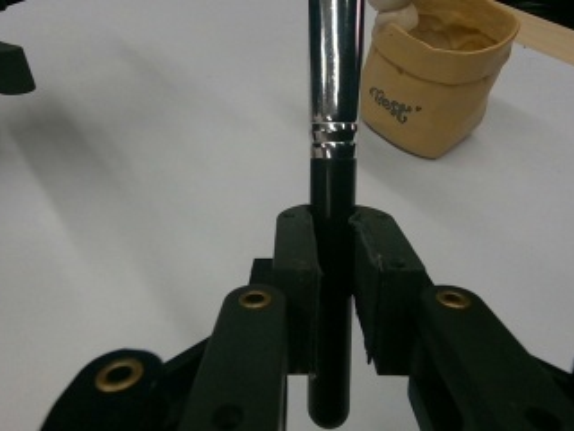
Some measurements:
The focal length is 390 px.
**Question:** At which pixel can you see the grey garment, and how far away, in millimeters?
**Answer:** Grey garment not found.

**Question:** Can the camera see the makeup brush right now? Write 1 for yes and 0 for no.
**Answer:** 1

